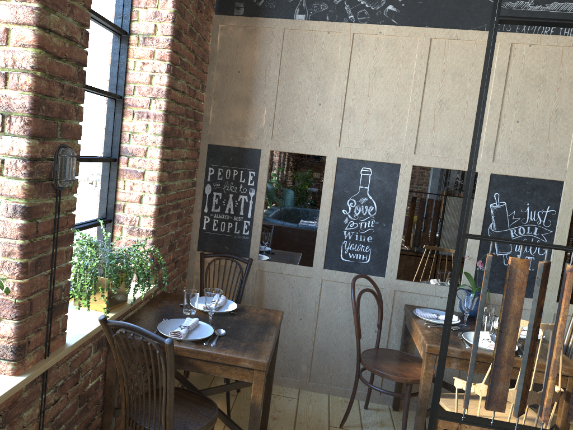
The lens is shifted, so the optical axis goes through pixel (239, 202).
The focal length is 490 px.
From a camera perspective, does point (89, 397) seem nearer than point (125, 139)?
Yes

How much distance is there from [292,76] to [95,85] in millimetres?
1404

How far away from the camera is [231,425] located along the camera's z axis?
2.33m

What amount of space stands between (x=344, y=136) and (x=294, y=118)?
357mm

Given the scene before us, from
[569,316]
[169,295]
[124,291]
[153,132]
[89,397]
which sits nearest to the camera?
[89,397]

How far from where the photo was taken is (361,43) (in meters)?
3.23

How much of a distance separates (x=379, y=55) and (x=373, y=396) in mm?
2298

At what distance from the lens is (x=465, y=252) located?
3219 mm

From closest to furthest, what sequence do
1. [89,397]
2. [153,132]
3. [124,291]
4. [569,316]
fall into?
1. [89,397]
2. [124,291]
3. [153,132]
4. [569,316]

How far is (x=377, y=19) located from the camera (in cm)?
322

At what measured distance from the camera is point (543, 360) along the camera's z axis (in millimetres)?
2501

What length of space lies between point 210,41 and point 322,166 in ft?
3.77

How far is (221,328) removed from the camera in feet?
8.09

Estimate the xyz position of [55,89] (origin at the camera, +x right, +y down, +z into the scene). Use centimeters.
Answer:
(-60, -36, 159)

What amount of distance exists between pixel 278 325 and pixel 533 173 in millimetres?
1902

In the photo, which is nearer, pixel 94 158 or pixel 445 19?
pixel 94 158

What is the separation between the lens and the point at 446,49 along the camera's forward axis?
314 cm

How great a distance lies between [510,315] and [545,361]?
4.15 ft

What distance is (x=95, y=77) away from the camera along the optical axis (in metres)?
2.45

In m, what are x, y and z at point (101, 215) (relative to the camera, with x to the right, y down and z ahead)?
(-0.76, 0.07, 2.71)

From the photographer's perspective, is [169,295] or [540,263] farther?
[169,295]

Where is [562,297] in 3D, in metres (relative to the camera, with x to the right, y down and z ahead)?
(1.00, 0.29, 1.52)

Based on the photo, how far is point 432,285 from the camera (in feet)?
10.7
